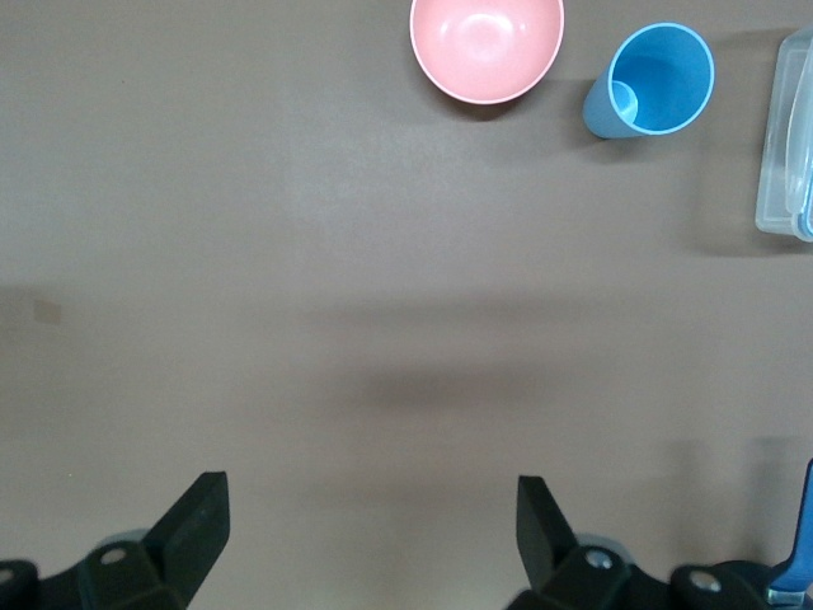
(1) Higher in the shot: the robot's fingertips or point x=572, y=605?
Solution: The robot's fingertips.
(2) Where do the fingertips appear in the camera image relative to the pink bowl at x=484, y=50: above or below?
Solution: Below.
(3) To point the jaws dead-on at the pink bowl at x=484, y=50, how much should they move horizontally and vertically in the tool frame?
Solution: 0.086 meters to the right and 0.269 meters up.
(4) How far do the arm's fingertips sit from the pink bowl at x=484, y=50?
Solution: Around 0.441 meters.
